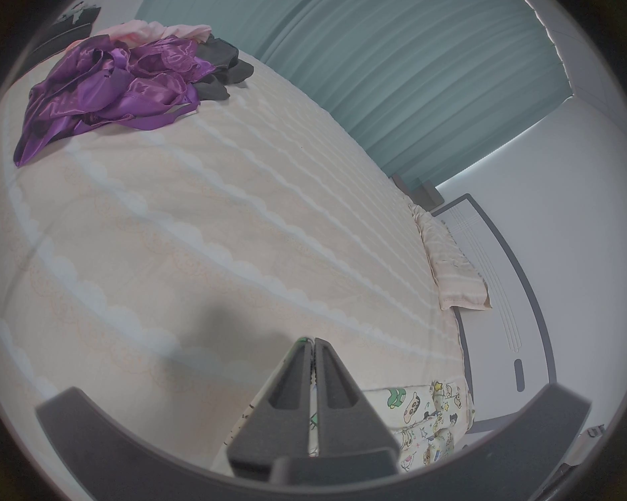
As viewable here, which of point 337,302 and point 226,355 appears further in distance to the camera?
point 337,302

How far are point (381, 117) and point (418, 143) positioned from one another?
38.0 cm

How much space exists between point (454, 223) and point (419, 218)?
0.470 metres

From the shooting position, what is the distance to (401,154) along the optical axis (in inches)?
49.10

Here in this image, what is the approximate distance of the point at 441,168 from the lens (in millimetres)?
1257

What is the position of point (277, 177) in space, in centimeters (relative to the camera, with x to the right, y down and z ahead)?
(-5.0, -10.3, 23.2)

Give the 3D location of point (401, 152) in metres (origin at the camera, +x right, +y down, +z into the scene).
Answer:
(0.731, -0.813, 1.231)

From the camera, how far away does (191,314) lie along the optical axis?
99mm

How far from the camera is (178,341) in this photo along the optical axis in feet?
0.280

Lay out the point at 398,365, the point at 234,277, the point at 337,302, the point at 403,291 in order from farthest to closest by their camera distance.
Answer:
the point at 403,291 > the point at 398,365 > the point at 337,302 > the point at 234,277

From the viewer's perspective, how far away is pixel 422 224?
0.846 m

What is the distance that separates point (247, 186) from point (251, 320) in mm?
145

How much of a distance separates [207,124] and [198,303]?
0.239m

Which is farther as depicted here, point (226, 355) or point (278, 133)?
point (278, 133)

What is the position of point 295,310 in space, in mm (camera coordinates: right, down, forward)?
(-17, 56, 157)

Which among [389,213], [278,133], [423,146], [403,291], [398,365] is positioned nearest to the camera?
[398,365]

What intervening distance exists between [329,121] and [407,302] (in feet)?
2.870

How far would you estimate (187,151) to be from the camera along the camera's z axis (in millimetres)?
148

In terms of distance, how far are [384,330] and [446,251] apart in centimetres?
77.0

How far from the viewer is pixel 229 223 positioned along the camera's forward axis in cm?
15.1

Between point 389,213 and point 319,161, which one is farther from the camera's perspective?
point 389,213

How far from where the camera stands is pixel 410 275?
0.439 metres

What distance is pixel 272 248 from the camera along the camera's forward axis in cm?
17.2
